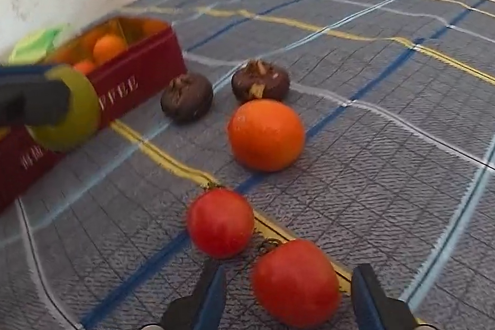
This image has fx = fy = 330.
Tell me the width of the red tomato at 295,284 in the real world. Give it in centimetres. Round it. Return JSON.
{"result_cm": 3}

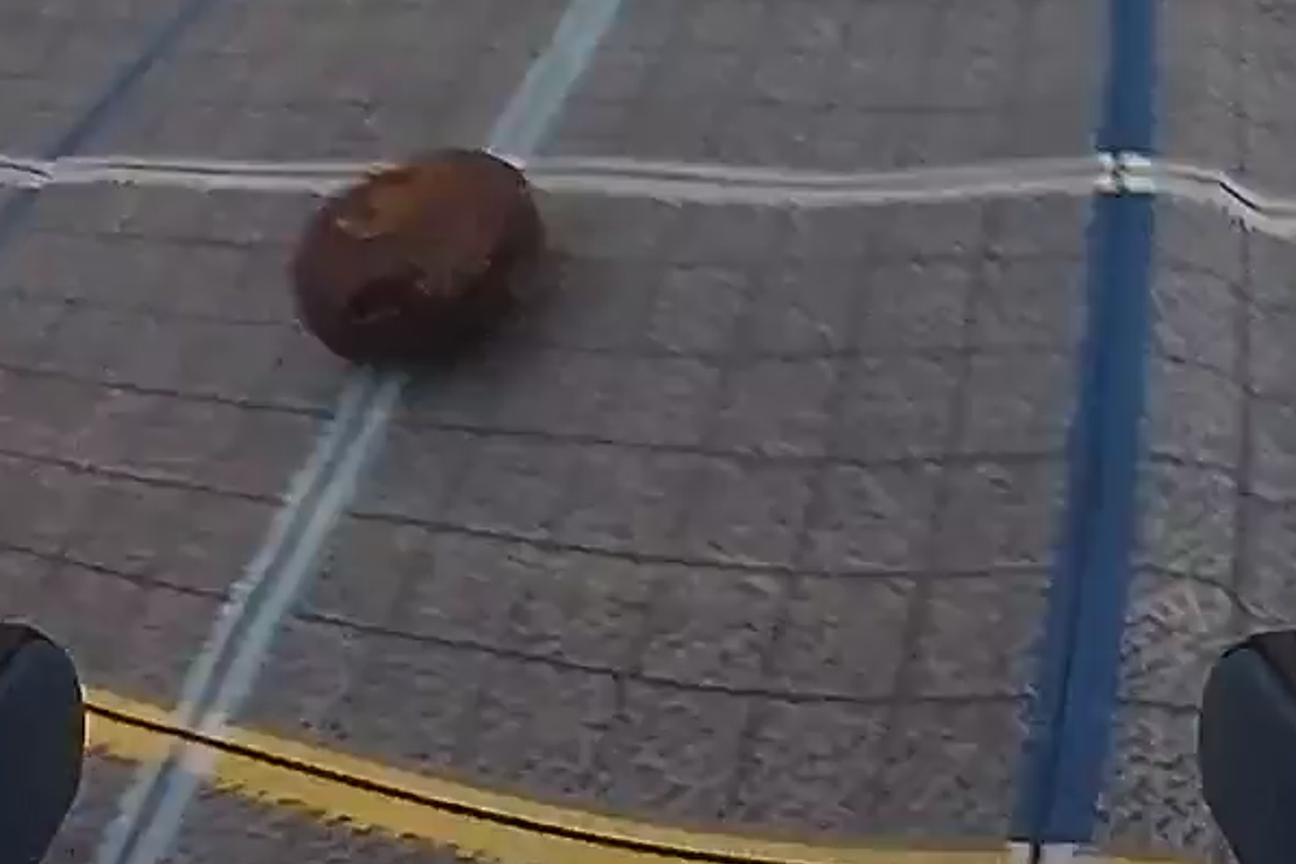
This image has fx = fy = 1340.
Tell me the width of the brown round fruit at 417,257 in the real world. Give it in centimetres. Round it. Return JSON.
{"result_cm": 4}

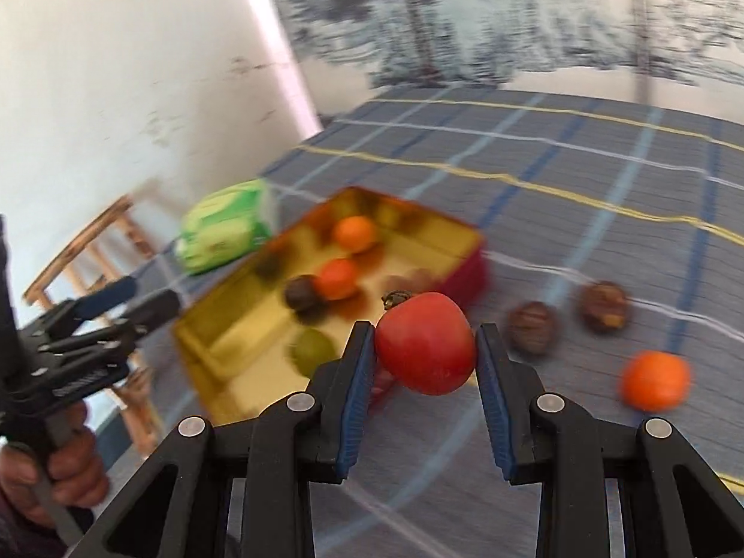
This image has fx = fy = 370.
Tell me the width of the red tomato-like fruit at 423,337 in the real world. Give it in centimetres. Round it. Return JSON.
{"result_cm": 3}

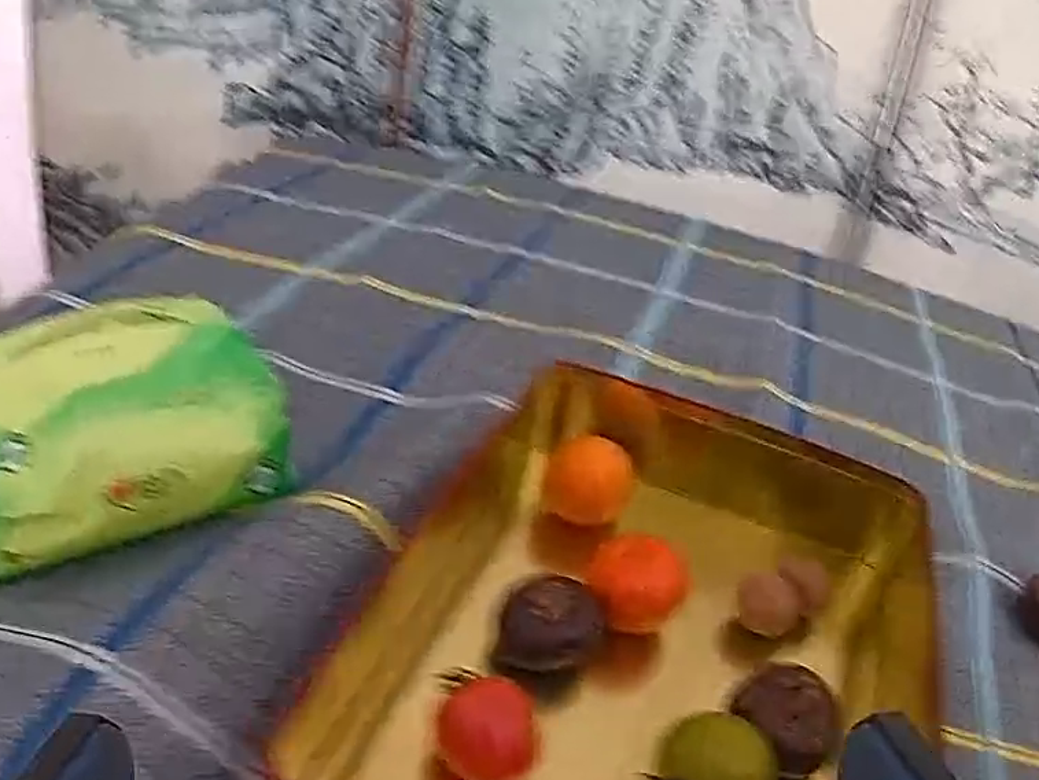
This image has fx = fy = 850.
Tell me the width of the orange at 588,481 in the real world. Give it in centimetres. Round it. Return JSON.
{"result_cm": 4}

